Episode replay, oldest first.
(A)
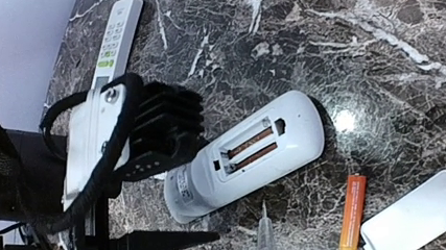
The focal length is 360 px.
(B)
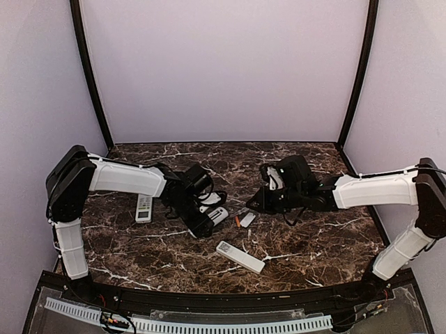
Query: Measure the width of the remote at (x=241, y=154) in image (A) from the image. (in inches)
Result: 1.7
